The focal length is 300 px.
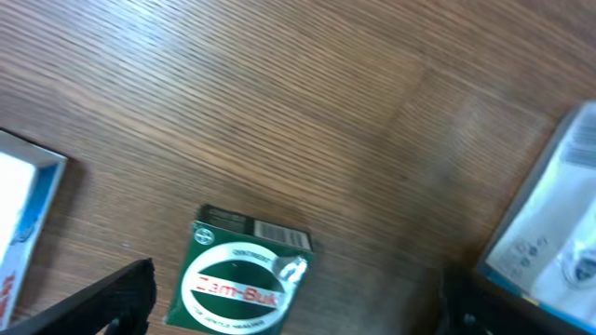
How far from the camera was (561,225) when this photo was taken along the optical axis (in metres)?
0.151

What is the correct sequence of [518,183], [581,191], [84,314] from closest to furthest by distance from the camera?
1. [84,314]
2. [581,191]
3. [518,183]

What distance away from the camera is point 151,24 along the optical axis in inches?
5.65

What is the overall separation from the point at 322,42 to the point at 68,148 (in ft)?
0.463

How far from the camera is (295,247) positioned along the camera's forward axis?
155 millimetres

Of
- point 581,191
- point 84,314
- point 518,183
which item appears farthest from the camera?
point 518,183

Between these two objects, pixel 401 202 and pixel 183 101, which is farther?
pixel 401 202

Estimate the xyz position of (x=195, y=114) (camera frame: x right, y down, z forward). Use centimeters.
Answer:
(-5.4, -2.8, 15.6)

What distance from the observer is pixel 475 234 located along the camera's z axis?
0.615ft

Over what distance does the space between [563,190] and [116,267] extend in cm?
24.9

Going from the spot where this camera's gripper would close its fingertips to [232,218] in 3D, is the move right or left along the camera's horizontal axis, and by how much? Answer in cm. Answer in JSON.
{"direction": "left", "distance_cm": 3.4}

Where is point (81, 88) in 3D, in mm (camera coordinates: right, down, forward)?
(-108, -39, 148)

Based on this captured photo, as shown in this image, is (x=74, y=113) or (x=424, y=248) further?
(x=424, y=248)

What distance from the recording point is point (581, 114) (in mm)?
165

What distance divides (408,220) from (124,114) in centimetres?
16.7

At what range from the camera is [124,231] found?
6.60 inches

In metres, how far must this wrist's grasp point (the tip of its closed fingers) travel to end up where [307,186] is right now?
0.079

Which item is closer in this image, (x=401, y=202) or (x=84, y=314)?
(x=84, y=314)

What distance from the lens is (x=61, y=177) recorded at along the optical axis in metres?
0.157

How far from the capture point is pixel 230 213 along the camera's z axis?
167 millimetres

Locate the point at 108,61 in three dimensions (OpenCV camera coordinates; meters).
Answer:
(-0.093, -0.052, 0.146)

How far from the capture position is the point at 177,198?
16.6cm

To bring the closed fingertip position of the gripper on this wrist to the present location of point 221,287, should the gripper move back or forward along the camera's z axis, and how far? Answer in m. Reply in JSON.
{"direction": "forward", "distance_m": 0.055}

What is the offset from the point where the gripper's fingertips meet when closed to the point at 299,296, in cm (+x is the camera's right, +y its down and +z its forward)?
(0.1, 4.6, 9.2)

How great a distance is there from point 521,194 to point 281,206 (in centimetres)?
14.4

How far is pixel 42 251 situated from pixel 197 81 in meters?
0.130
